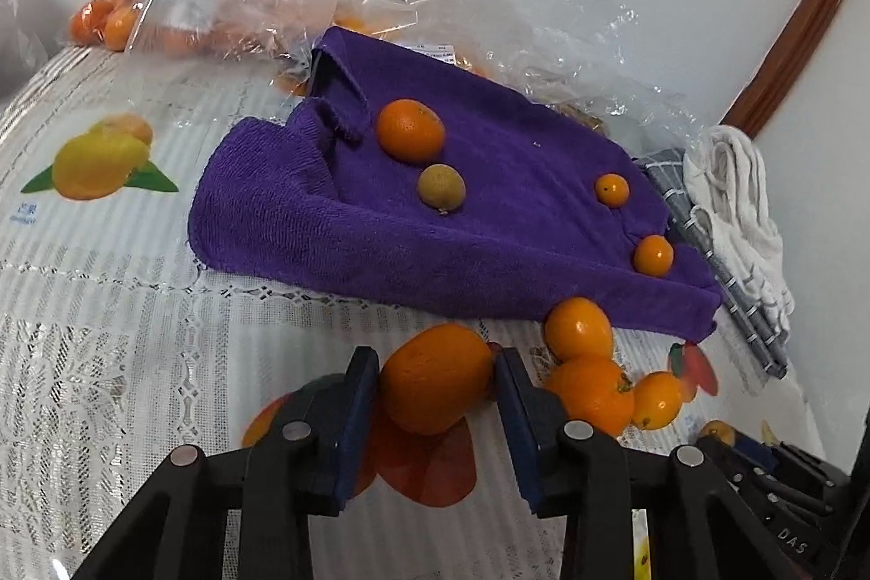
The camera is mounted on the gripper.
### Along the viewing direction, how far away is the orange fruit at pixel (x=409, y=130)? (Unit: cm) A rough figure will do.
20 cm.

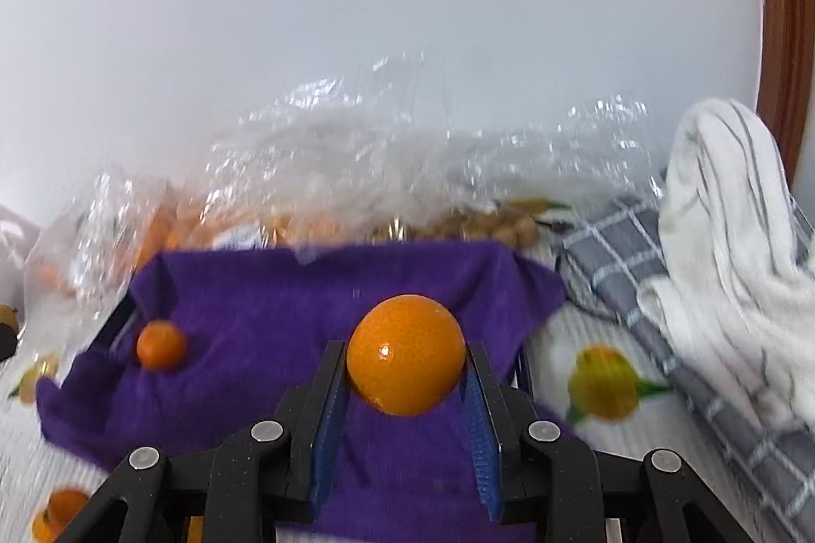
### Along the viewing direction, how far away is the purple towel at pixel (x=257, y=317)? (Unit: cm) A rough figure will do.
32 cm.

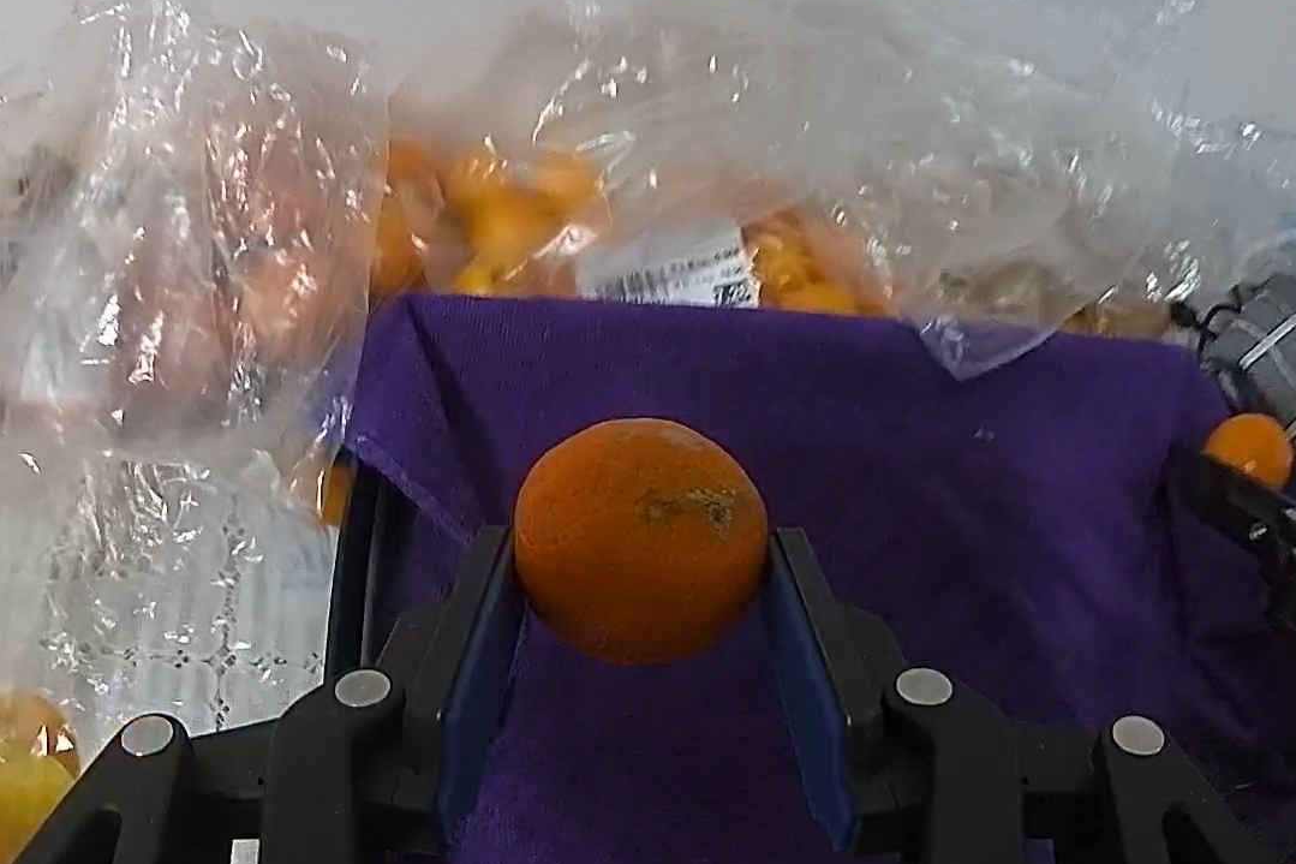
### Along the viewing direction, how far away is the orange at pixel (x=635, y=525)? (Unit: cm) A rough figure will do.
10 cm.

